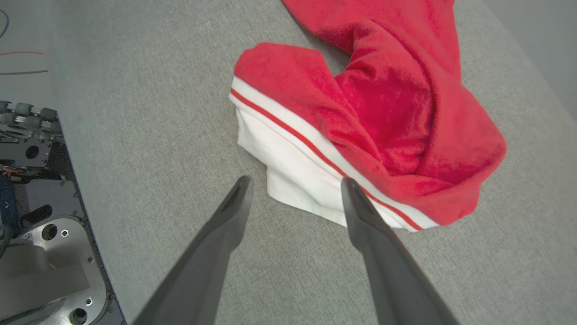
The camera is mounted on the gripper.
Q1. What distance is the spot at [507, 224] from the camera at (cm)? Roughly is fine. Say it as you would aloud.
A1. eighteen centimetres

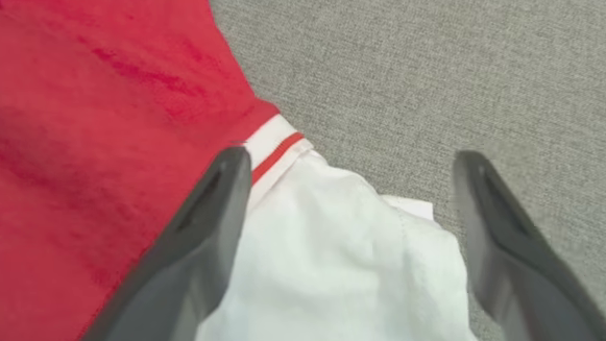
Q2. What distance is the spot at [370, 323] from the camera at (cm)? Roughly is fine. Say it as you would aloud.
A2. sixteen centimetres

